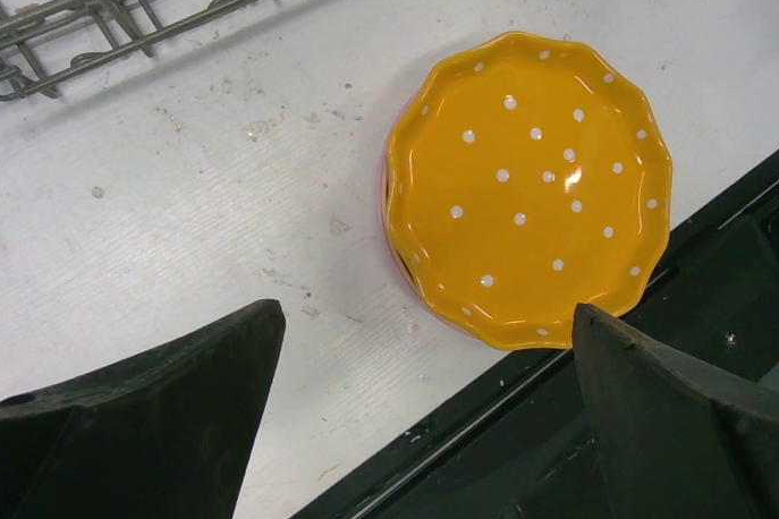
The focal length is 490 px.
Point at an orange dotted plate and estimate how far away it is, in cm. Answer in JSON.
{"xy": [527, 172], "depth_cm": 31.5}
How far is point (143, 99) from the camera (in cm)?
29.6
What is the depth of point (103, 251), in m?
0.29
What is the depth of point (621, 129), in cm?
33.2
